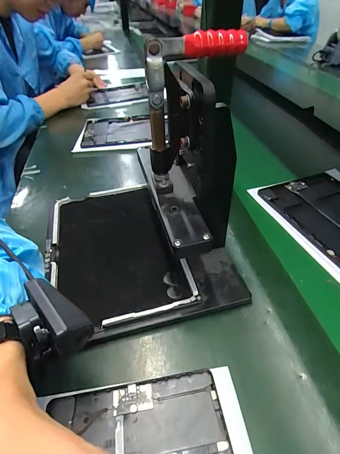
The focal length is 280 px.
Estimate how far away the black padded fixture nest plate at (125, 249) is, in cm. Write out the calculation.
Endpoints: (50, 275), (167, 240)
True size ≈ 17.0 cm
Size in the image = √((167 - 50)² + (275 - 240)²) = 122 px
Depth = focal length · true size / size in the image = 280 · 17.0 / 122 = 39.0 cm
